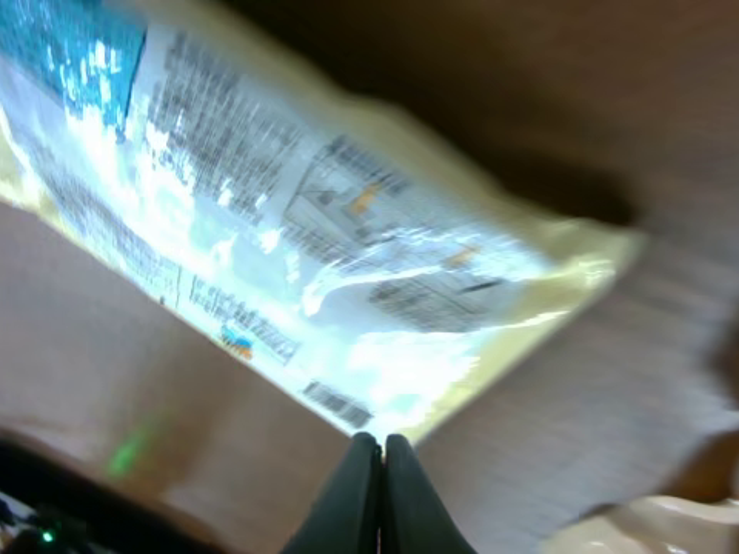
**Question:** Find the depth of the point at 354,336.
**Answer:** 157 millimeters

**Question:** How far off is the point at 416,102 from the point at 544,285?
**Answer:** 65 millimeters

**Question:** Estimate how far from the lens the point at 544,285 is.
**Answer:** 134 millimeters

